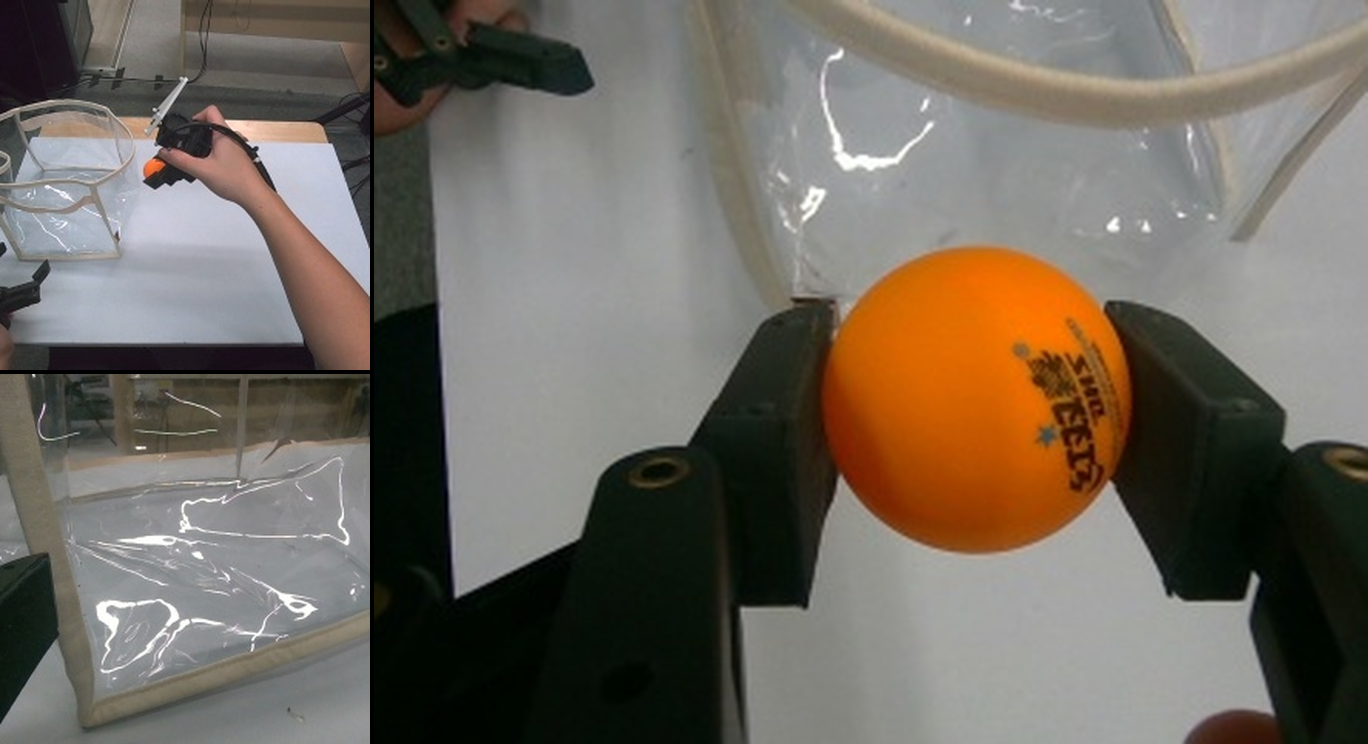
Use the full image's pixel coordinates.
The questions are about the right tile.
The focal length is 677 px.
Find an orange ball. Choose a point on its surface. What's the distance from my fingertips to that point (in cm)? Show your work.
Where the fingertips would meet: pixel (972, 423), depth ≈ 11.2 cm
Orange ball: pixel (978, 397), depth ≈ 8.4 cm
Forward = object depth - fingertip depth = 8.4 - 11.2 = -2.8 cm
Right of the fingertips ≈ -0.2 cm
Down from the fingertips ≈ -0.5 cm
Distance = √(forward² + right² + down²) = √((-2.8)² + (-0.2)² + (-0.5)²) = 2.9 cm
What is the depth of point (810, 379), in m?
0.087
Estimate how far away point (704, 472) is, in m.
0.073
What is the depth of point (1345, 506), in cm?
6.6
